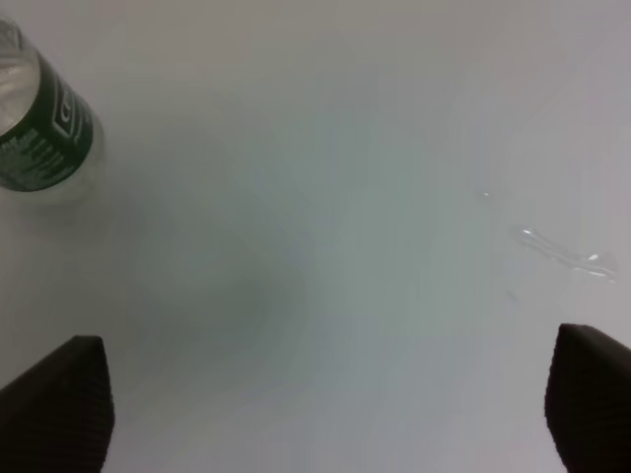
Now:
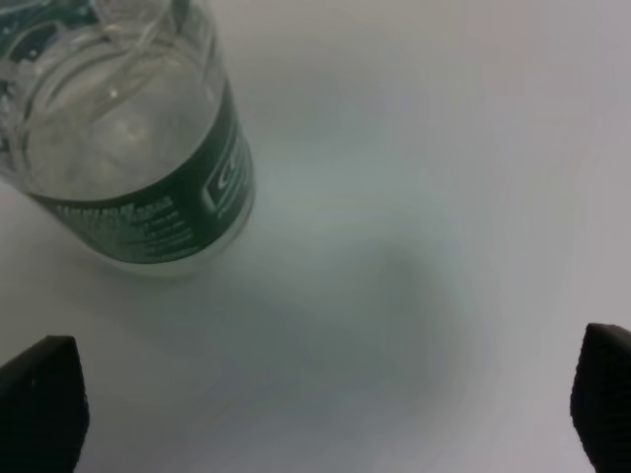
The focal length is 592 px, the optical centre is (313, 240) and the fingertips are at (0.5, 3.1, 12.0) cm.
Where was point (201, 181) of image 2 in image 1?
[49, 117]
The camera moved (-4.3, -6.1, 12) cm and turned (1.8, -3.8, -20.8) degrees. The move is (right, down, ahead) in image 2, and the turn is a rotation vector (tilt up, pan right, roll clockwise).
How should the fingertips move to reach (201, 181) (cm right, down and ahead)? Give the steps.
In image 1: (49, 117)
Lens distortion: small
Corrected for the turn = (49, 117) rotated by (-1.8, 3.8, 20.8) degrees = (151, 63)
Parallax in y = 63 − 181 = -118 px
Pixels from centre = 63 − 240 = -177 px
Depth = (focal length × move down − pixels from centre × move ahead) / parallax = (592 × (-6.1) − (-177) × 12) / (-118) = (-3611.2 − (-2124)) / (-118) = -1487.2 / (-118) = 12.6 cm
Right of the camera = (x − centre x) × depth / focal length = (201 − 313) × 12.6 / 592 = -2.4 cm
Down from the camera = (y − centre y) × depth / focal length = (181 − 240) × 12.6 / 592 = -1.3 cm
From the fingertips = (right, down, depth) − fingertips = (-2.4, -1.3, 12.6) − (0.5, 3.1, 12.0) = (-2.9, -4.4, 0.6) cm
Between the fingers? no
